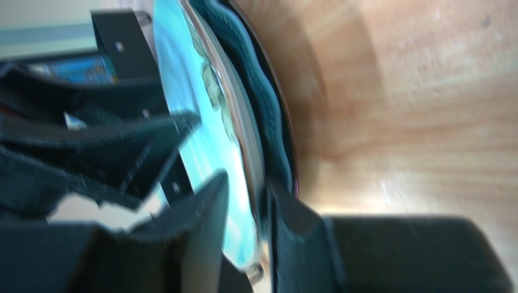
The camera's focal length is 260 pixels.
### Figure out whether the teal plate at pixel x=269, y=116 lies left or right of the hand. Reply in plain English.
From what I can see, right.

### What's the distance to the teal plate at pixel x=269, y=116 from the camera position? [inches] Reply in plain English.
5.5 in or so.

